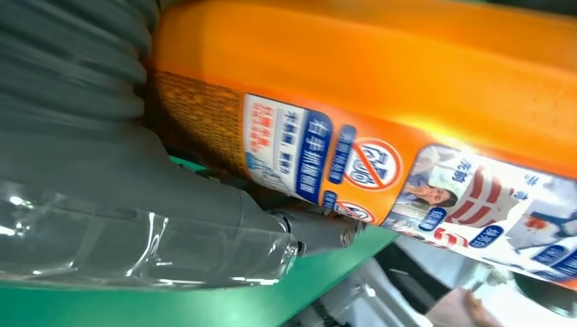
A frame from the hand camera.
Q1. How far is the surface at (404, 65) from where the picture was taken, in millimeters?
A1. Estimated at 68 millimeters.

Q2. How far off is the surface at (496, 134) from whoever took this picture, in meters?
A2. 0.067 meters.

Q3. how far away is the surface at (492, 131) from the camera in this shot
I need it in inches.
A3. Roughly 2.6 inches.

